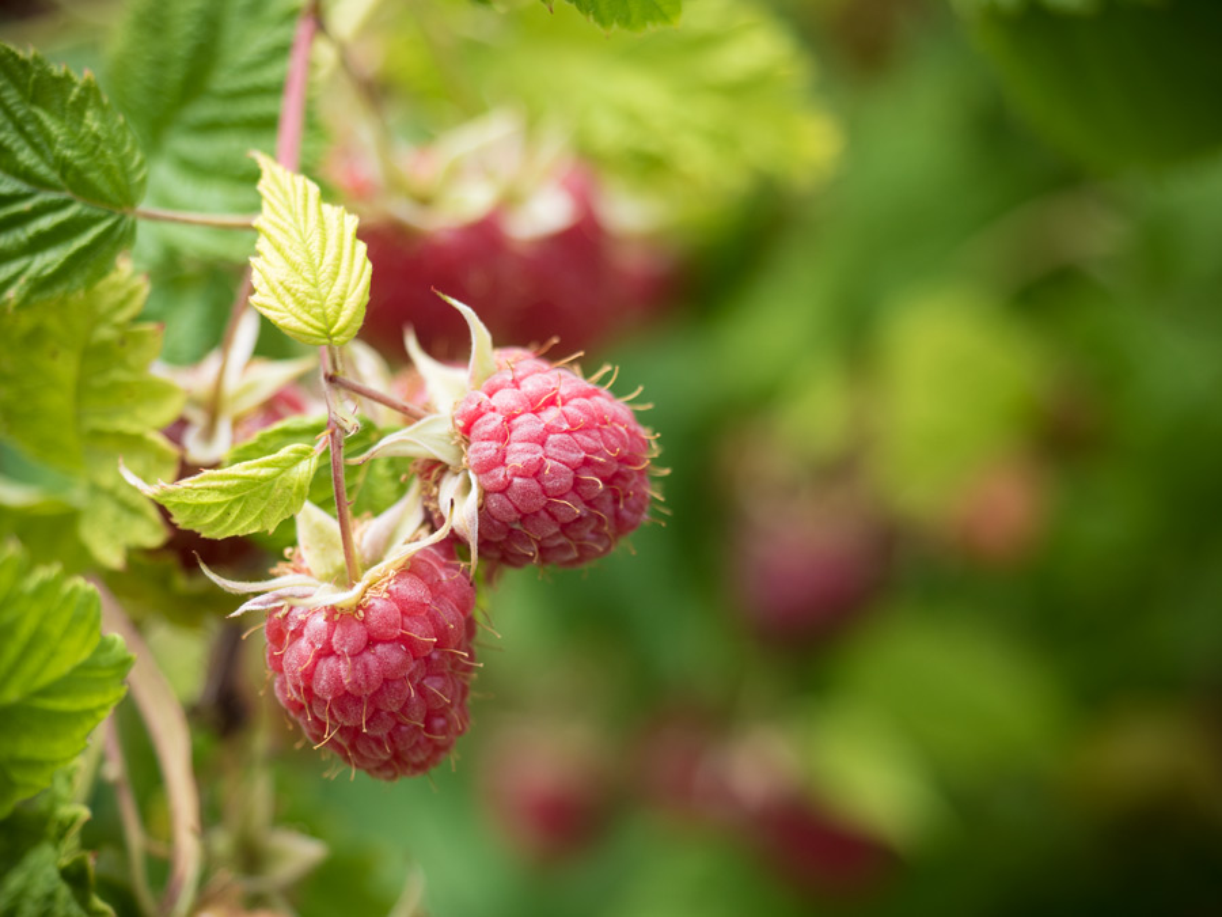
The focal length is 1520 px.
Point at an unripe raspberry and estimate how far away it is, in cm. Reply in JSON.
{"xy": [383, 669], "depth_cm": 13.0}
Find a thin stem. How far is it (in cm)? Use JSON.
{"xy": [340, 466], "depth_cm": 12.7}
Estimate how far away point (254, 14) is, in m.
0.168
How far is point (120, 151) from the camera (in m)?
0.145
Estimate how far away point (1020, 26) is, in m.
0.189
